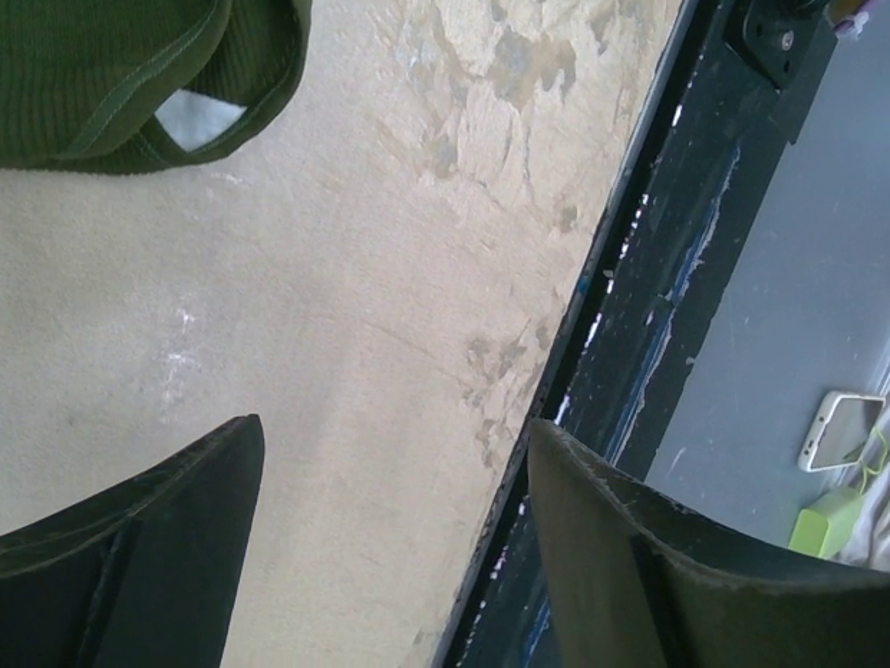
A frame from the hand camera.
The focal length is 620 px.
Projected onto the approach axis, the distance from the fingertips to the green cloth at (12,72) comes to 0.044 meters.
The lateral move that lines the hand up with the green cloth is 0.079 meters left.
